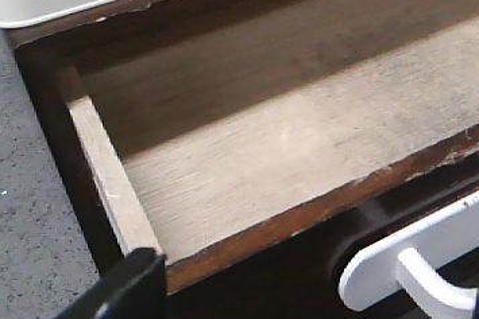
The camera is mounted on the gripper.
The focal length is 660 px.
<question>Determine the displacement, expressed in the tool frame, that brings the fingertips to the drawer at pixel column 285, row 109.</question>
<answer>left 16 mm / down 46 mm / forward 216 mm</answer>
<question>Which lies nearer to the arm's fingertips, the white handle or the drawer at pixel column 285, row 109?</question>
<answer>the white handle</answer>
